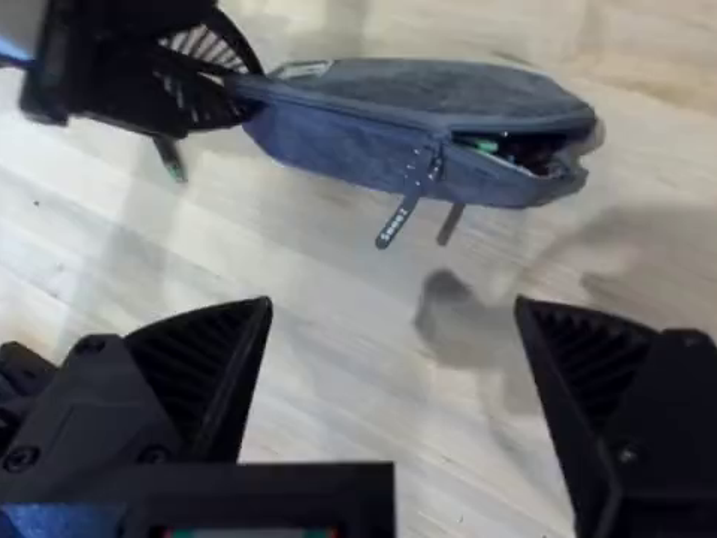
What is the distance between the bag @ (x=410, y=126) and the spot at (x=106, y=166), measured point to point? Use millimeters. Just the number.

320

What is the distance between the spot at (x=447, y=339) and the spot at (x=235, y=82), measured point to point? Use millimeters. Just the number.

218

What is the distance between the spot at (x=184, y=193) and the spot at (x=160, y=114), measured point to point? Use millimeters. Just the number.

164

What is the distance between the spot at (x=532, y=214) and the spot at (x=308, y=190), measured point to point? Use millimeters. Just the number.

167

Identify whichever of the spot at (x=308, y=190) and the spot at (x=160, y=114) lies farther from the camera.

spot at (x=308, y=190)

What's the depth to the bag @ (x=410, y=126)? Use millimeters. Just the number.

290

i need the depth for the spot at (x=106, y=166)
Use millimeters. Just the number.

491

Distance of the spot at (x=447, y=339) from the lens? Use millimeters. Just the number.

382

